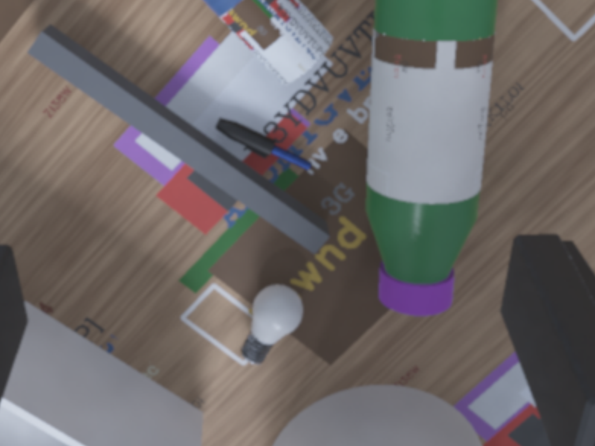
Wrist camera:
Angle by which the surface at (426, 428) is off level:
90°
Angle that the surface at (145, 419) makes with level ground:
90°
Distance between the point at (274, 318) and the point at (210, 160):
7.3 cm
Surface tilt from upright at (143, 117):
89°
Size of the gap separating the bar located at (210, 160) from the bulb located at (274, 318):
2.2 cm
